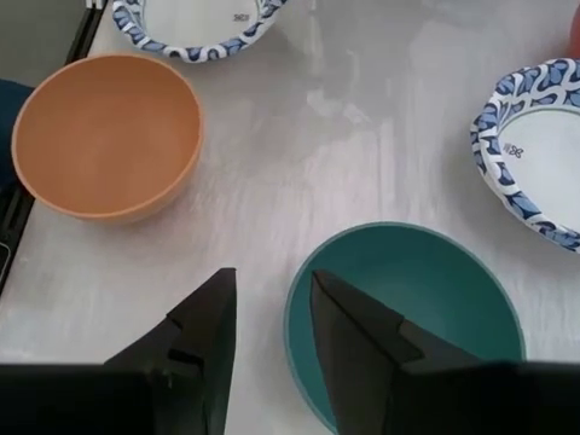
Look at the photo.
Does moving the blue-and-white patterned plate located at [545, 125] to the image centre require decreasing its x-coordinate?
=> Yes.
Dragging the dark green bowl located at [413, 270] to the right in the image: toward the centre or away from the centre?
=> Away from the centre.
